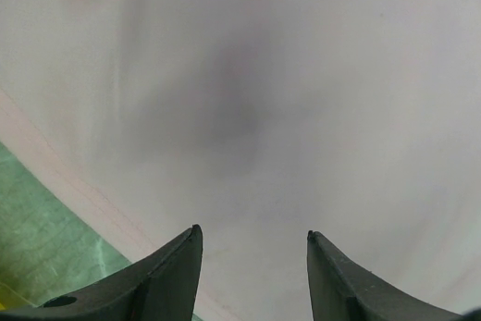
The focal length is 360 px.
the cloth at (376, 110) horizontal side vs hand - Right.
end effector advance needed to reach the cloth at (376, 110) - 0.098 m.
